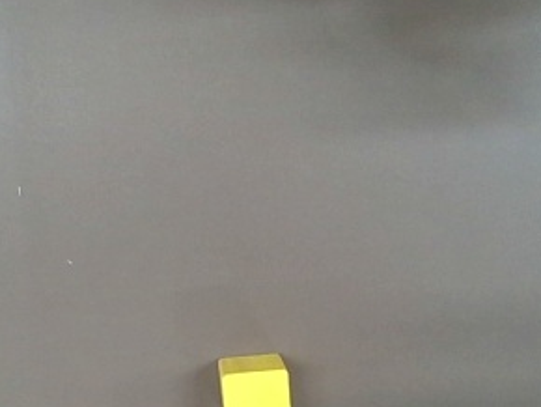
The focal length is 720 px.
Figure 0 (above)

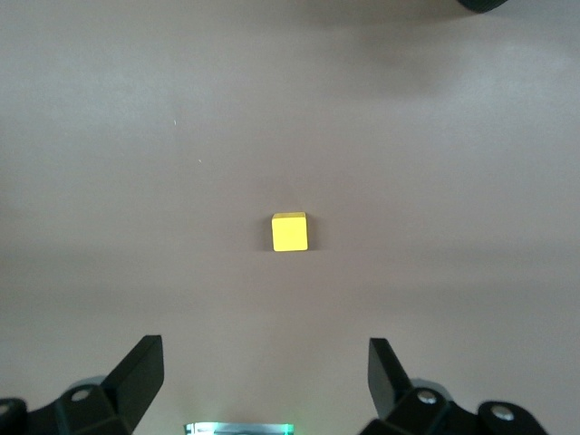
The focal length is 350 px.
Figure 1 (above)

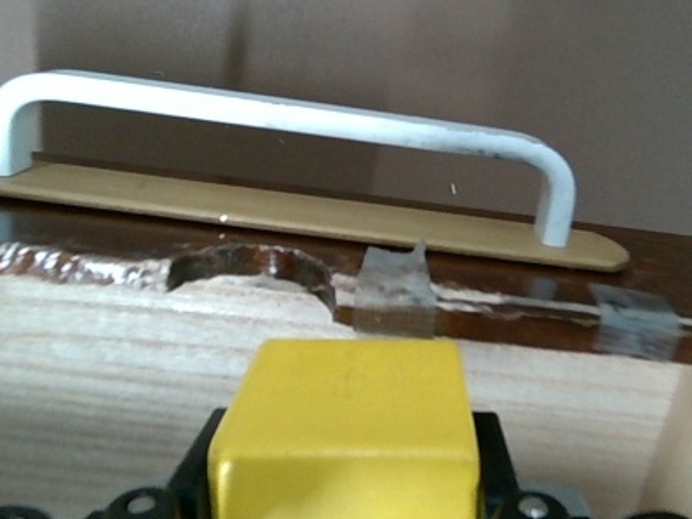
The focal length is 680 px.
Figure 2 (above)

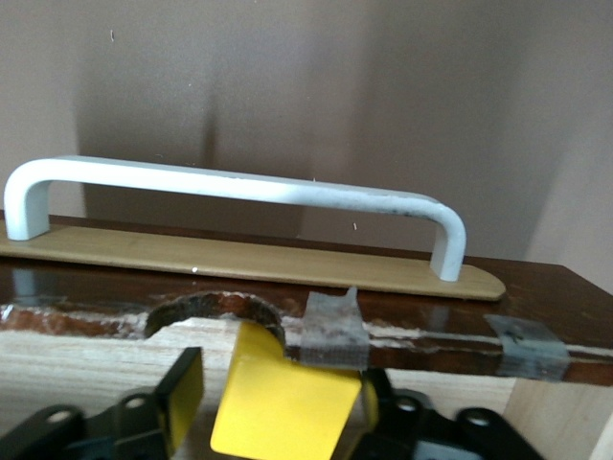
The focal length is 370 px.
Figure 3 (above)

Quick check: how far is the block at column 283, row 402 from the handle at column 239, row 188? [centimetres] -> Looks like 8.1 cm.
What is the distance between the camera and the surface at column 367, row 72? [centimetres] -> Its depth is about 25.7 cm.
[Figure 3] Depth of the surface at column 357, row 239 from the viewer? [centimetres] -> 30.1 cm or so.
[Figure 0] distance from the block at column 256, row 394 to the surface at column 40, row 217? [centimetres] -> Approximately 21.7 cm.
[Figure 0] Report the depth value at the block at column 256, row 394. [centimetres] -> I'd say 52.9 cm.
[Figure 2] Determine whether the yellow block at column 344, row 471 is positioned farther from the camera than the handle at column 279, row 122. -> no
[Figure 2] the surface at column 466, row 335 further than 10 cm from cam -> yes
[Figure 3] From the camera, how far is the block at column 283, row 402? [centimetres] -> About 13.8 cm from the camera.
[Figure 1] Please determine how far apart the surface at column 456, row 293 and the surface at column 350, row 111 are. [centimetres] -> It's about 33.9 cm.
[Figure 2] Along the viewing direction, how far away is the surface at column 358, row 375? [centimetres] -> Looks like 16.1 cm.
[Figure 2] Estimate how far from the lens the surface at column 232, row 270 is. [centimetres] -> Somewhere near 18.1 cm.
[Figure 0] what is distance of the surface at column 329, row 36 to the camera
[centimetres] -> About 57.2 cm from the camera.
